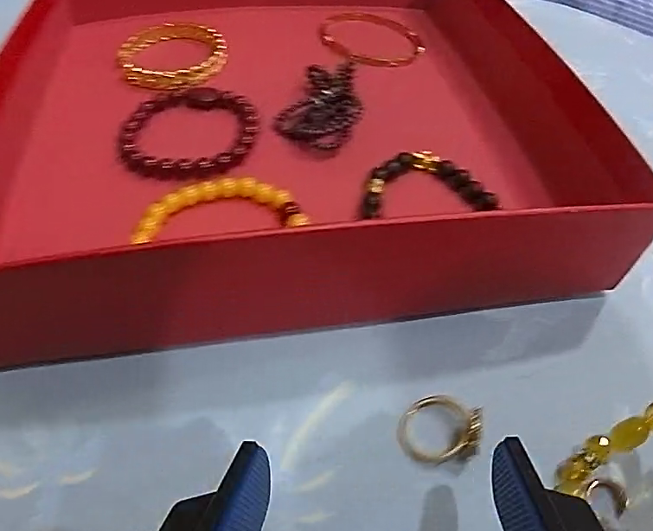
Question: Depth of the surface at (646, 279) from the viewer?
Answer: 19.8 cm.

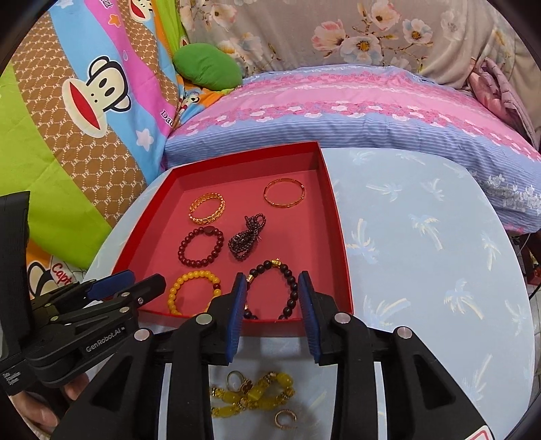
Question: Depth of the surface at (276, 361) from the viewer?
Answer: 14.6 cm.

